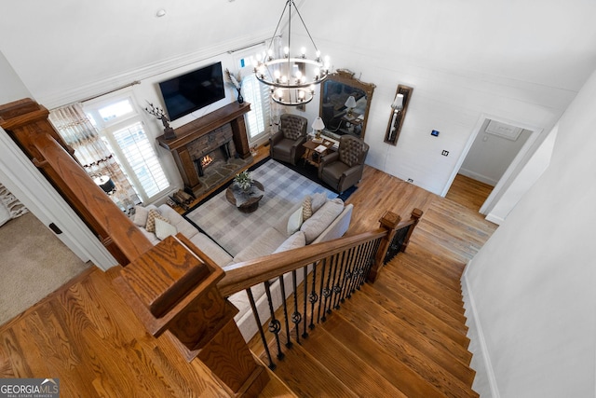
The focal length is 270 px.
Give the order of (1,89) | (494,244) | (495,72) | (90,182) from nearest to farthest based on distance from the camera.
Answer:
(90,182), (1,89), (494,244), (495,72)

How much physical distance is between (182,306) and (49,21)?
3.96 m

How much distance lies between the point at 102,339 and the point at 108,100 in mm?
3996

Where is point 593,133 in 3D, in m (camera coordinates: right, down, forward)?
(2.42, -0.53, 2.25)

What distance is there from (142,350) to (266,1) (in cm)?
571

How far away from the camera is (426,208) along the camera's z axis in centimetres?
574

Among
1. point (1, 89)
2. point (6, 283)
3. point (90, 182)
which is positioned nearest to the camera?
point (90, 182)

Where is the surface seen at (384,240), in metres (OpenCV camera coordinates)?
(0.83, 0.40, 2.66)

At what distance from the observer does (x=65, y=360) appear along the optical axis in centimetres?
168

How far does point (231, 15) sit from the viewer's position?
480cm

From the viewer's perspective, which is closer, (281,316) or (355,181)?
(281,316)

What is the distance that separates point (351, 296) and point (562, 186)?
204 centimetres

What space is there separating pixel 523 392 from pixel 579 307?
65 cm

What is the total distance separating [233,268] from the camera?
2.95 ft

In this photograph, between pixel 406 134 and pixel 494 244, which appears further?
pixel 406 134

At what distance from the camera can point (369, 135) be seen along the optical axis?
20.7ft

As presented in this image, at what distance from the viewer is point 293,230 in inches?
173

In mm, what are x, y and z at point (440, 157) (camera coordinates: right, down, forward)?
(2837, -837, 5477)

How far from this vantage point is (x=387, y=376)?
1.91m

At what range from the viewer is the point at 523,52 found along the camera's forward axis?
3967mm

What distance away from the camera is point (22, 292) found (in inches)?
87.0

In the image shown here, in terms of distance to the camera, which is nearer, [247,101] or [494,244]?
[494,244]

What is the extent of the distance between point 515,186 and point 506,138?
4.84 ft
